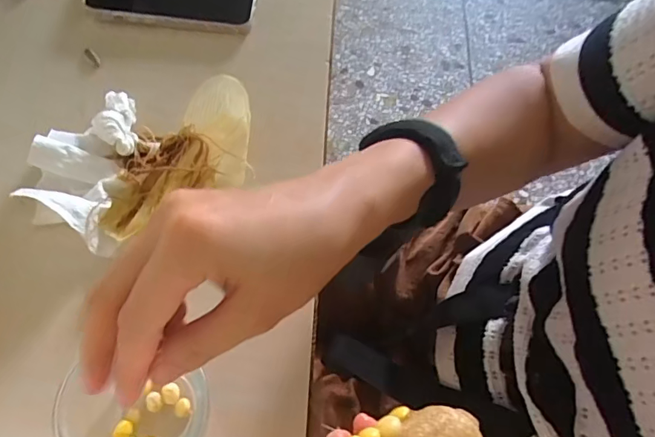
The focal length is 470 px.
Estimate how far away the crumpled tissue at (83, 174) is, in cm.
34.3
